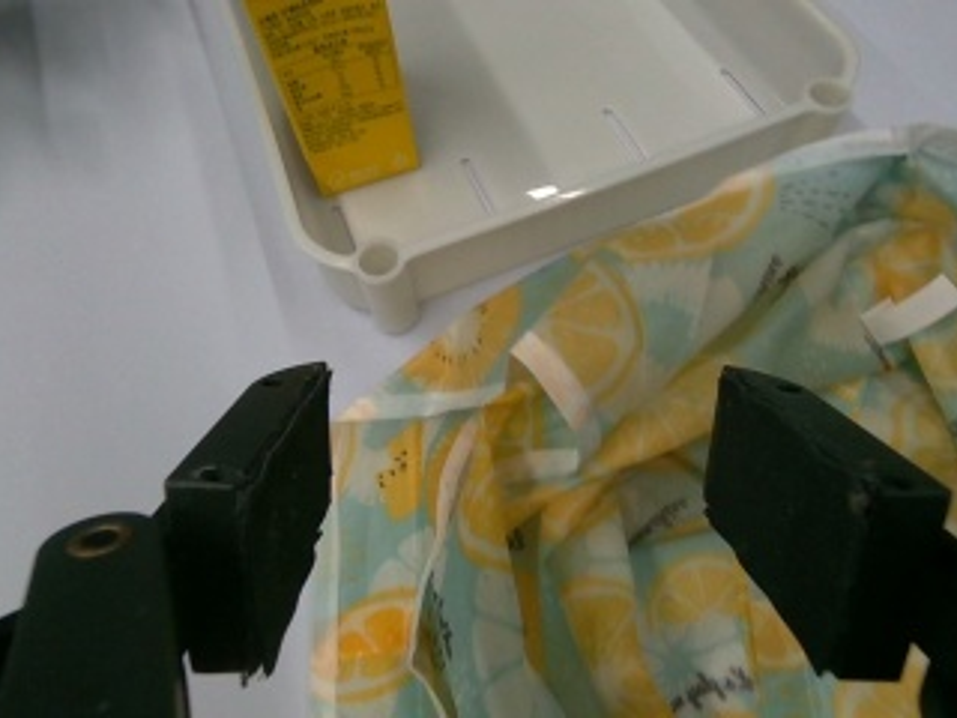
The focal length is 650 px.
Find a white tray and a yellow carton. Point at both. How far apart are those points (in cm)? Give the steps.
White tray: at (596, 103), depth ≈ 27.3 cm
Yellow carton: at (327, 43), depth ≈ 20.4 cm
Difference across the image ≈ 10.0 cm
Depth difference = 27.3 - 20.4 = 6.9 cm
Total distance = sqrt(difference across the image^2 + depth difference^2) = sqrt(10.0^2 + 6.9^2) = 12.1 cm
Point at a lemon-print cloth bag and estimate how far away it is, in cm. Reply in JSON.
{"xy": [539, 590], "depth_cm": 14.5}
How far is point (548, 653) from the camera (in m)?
0.14
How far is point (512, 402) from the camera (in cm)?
16.0
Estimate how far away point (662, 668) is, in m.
0.18
